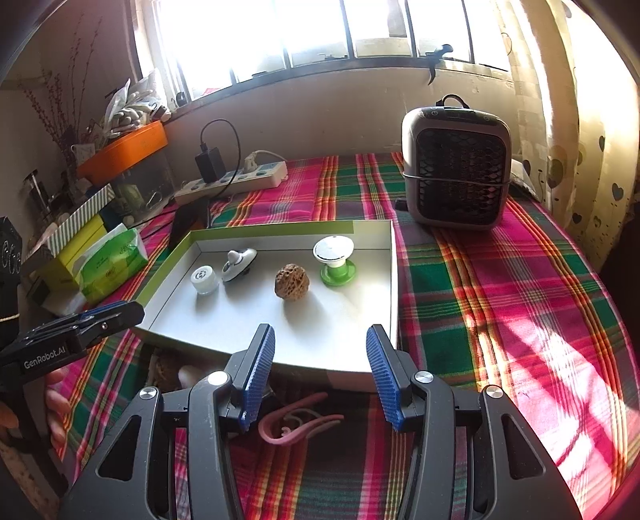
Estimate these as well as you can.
**What is the distance between the surface at (x=224, y=409) and the surface at (x=337, y=148), measured point to point?
A: 1208 millimeters
B: 558 millimeters
C: 5661 millimeters
D: 2615 millimeters**
B

**If I'm looking through this camera, how far away is the surface at (x=224, y=409)?
A: 8 millimeters
B: 16 millimeters
C: 67 millimeters
D: 33 millimeters**
C

**Check whether the distance from the camera to the surface at (x=241, y=405) is below 100 millimeters.
A: Yes
B: No**
A

**Which of the surface at (x=279, y=430) and the surface at (x=310, y=305) is at the greater distance from the camera?
A: the surface at (x=310, y=305)
B: the surface at (x=279, y=430)**
A

**Which has the lower depth value, the surface at (x=234, y=425) or the surface at (x=171, y=107)?
A: the surface at (x=234, y=425)
B: the surface at (x=171, y=107)**
A

**does the surface at (x=337, y=148) sit further than 1000 millimeters away from the lens
A: No
B: Yes**
A

**Could you work out the distance between the surface at (x=310, y=305) and the surface at (x=171, y=107)?
A: 165 millimeters
B: 82 millimeters
C: 674 millimeters
D: 334 millimeters**
C

